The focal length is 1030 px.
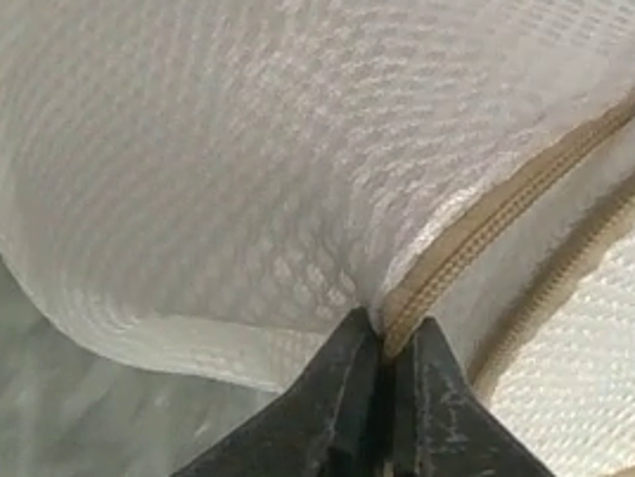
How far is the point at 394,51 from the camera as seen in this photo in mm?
165

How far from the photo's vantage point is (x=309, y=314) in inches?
6.49

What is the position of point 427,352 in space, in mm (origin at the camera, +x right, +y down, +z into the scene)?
(13, 13, 121)

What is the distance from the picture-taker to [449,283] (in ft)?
0.468

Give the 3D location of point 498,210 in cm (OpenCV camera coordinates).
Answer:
(2.6, -0.4, 14.3)

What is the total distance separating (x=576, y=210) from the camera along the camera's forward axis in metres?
0.142

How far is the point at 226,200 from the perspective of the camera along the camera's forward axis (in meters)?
0.178

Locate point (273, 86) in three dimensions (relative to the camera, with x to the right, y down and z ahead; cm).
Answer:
(-0.7, -2.6, 17.3)

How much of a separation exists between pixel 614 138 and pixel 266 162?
5.8 centimetres

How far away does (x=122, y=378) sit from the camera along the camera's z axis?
0.946 feet

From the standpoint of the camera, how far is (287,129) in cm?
16.9

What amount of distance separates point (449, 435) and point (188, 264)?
100 mm

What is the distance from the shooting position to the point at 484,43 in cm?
16.2

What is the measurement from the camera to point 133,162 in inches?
7.77
